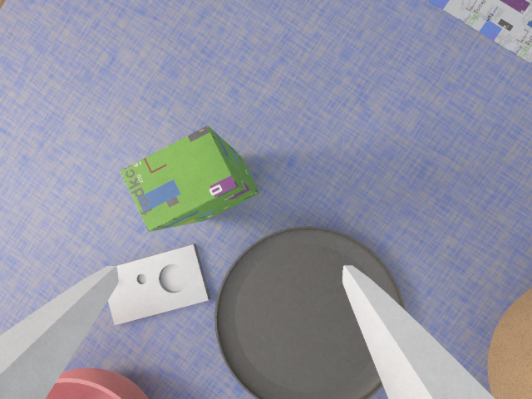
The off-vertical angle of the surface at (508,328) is 10°.
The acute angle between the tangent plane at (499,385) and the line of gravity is 9°.
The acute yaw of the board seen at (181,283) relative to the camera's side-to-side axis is 16°.
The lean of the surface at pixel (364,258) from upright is 70°.
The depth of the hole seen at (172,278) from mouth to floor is 0.8cm.
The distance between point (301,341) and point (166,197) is 24.8cm.
